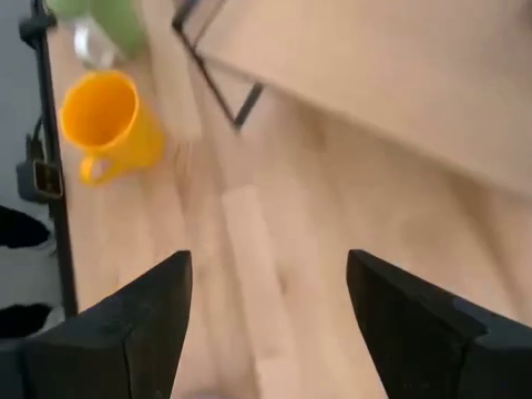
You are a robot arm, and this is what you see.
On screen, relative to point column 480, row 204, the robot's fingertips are lower.
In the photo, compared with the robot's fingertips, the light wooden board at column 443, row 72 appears higher.
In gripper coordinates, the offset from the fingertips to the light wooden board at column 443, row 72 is 5.6 inches right, 2.1 inches up and 7.4 inches forward.
